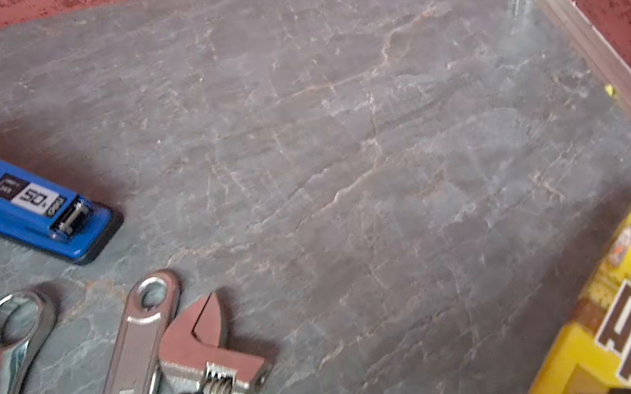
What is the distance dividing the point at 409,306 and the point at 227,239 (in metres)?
0.118

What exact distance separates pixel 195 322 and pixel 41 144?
20.6cm

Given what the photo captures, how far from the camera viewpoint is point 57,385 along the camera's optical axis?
25.1cm

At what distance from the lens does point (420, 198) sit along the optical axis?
258 millimetres

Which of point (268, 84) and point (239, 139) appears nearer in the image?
point (239, 139)

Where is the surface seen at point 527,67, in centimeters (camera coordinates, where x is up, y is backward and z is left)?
(9.4, -29.7, -16.3)

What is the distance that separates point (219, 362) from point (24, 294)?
12.7 cm

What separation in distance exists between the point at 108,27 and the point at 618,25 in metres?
0.469

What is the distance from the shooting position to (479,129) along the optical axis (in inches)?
10.85

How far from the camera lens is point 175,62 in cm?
38.1

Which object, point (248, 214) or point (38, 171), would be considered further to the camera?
point (38, 171)

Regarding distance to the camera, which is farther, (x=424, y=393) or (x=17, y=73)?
(x=17, y=73)

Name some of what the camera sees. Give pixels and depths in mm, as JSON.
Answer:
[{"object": "orange-handled adjustable wrench", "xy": [215, 368], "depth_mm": 221}]

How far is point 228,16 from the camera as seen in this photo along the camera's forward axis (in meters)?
0.404

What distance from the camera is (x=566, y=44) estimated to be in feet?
0.987

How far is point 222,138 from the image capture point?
0.322m

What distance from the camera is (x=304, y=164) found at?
0.961 ft

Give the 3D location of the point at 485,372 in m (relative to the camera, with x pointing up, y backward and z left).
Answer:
(-0.080, -0.198, -0.084)
